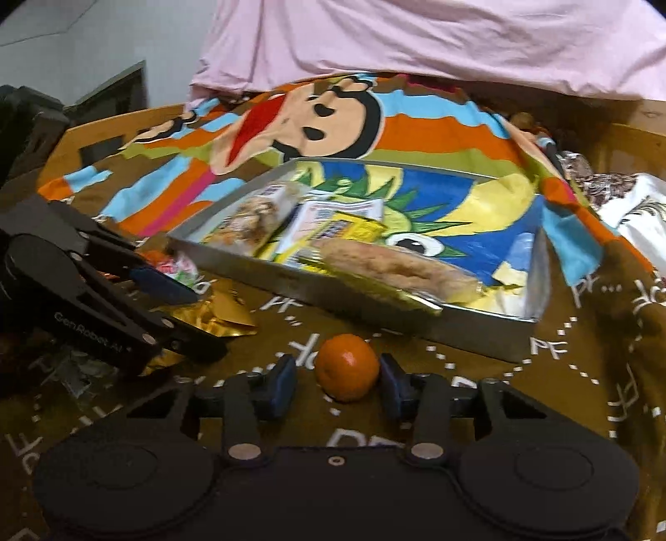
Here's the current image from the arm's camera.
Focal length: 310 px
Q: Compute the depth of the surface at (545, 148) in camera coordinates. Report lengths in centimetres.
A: Looks like 38.5 cm.
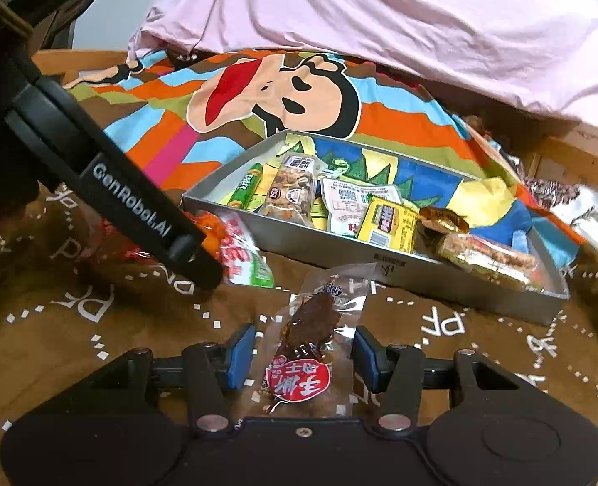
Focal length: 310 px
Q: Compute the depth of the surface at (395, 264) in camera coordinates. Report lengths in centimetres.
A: Looks like 22.3 cm.
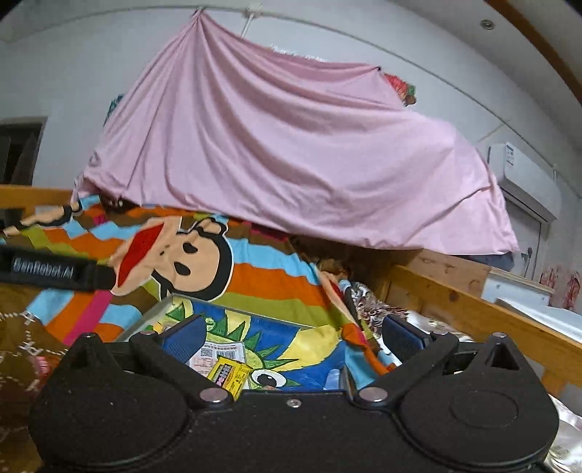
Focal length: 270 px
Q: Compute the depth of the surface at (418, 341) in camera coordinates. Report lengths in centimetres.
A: Looks like 9.2 cm.
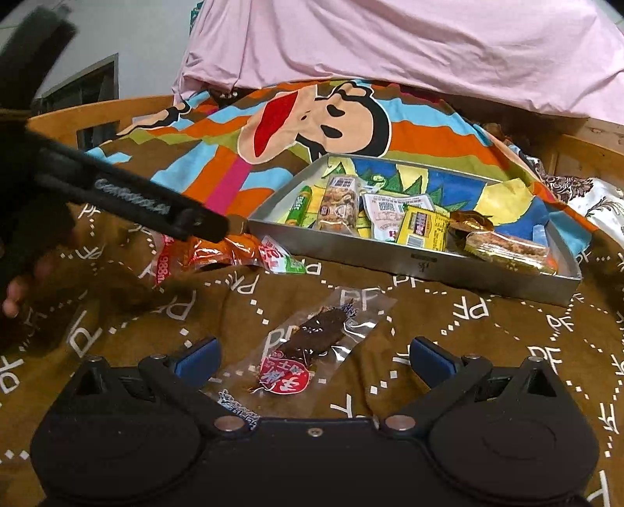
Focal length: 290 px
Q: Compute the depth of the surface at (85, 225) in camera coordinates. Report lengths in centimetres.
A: Looks like 23.8 cm.
